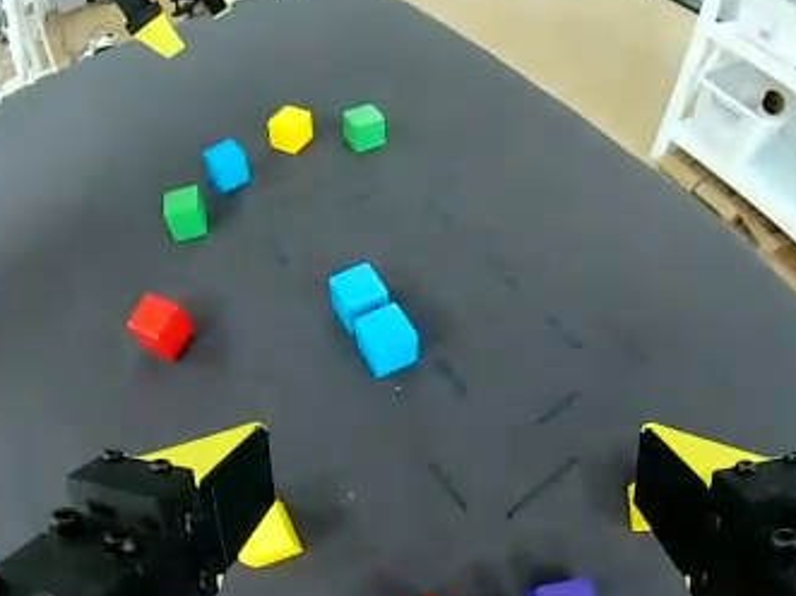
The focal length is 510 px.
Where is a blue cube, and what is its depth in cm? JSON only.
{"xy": [385, 332], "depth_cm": 30.1}
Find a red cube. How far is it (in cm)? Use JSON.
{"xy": [159, 320], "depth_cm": 28.5}
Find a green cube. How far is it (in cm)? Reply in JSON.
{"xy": [364, 121], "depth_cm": 44.3}
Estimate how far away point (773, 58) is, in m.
1.178
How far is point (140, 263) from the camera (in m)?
0.349
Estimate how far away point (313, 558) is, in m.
0.233
